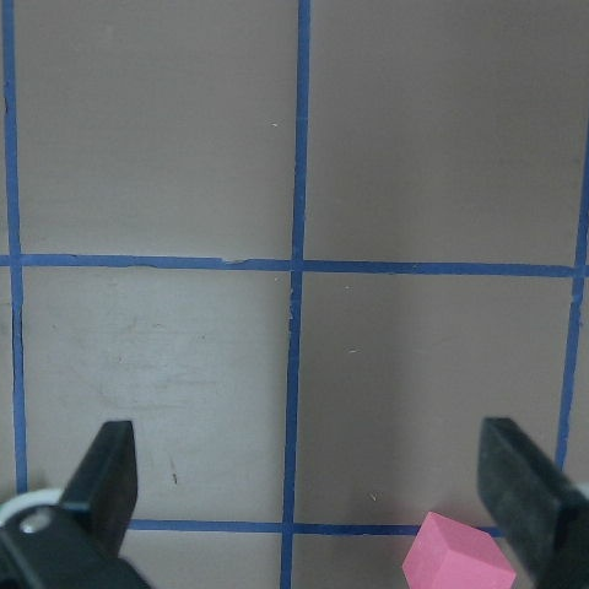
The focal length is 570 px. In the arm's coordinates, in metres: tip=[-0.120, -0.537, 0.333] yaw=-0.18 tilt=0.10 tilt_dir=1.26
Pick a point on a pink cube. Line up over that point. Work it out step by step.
Pink cube: pixel (459, 557)
Spot straight below the gripper: (283, 296)
Error right in the image ≈ 0.134 m
Error up in the image ≈ -0.203 m
Image right, in the arm's axes = (cos(yaw), sin(yaw)) = (cos(-0.18), sin(-0.18)) = (0.984, -0.179)
Image up, in the arm's axes = (-sin(yaw), cos(yaw)) = (0.179, 0.984)
Move = error right · image right + error up · image up = 0.134 · (0.984, -0.179) + (-0.203) · (0.179, 0.984) = (0.096, -0.224) m
Target = tip + move = (-0.120, -0.537) + (0.096, -0.224) = (-0.024, -0.761) m
Length of the move = √(0.096² + (-0.224)²) = 0.244 m
Lined up already (within 0.02 m)? 0.244 ≥ 0.02, so no
